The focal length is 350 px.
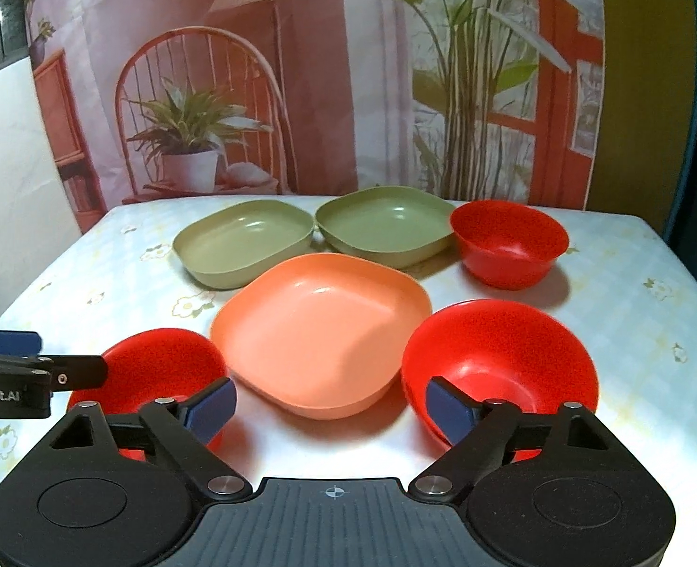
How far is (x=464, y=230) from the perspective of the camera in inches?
13.26

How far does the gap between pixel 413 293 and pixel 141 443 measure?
226 millimetres

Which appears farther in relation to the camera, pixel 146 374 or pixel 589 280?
pixel 589 280

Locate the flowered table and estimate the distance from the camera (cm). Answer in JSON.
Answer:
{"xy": [631, 271], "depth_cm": 31.8}

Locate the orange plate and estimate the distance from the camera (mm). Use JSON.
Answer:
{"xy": [322, 332], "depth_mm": 277}

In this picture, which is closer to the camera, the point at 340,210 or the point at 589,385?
the point at 589,385

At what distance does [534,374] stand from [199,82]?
2.123 feet

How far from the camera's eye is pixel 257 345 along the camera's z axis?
0.266m

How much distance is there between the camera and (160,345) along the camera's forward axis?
0.220 metres

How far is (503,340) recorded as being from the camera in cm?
22.3

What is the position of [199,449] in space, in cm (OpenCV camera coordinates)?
(-3.1, 3.5, 6.4)

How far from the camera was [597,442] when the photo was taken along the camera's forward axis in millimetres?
65

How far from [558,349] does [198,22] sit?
2.193 ft

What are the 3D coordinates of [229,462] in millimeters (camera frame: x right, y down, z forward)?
(-74, 112, 193)

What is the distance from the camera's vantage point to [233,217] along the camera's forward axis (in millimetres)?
426

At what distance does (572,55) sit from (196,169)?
27.04 inches

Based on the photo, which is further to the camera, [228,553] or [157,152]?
[157,152]

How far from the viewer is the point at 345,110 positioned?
0.511 meters

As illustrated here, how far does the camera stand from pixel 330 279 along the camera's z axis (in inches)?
12.29
